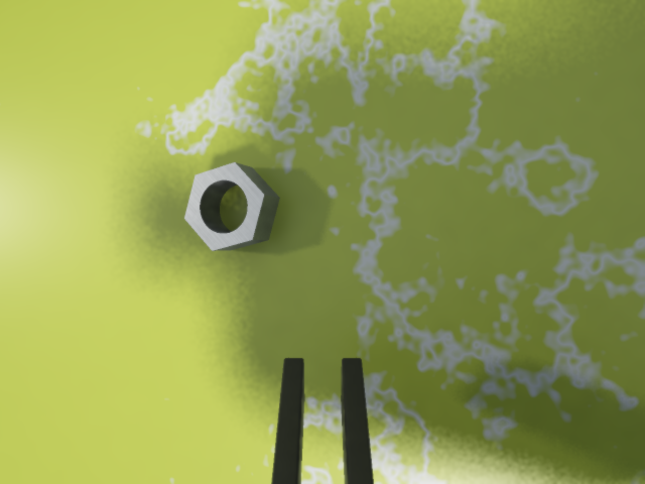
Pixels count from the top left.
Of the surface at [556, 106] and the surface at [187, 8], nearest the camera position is the surface at [556, 106].
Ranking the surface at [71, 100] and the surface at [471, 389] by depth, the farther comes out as the surface at [71, 100].
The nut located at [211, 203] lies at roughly 122 mm from the camera.
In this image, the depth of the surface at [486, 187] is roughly 109 mm.
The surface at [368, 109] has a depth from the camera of 116 mm.
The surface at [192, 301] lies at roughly 128 mm from the camera.
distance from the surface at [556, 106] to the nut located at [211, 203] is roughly 70 mm
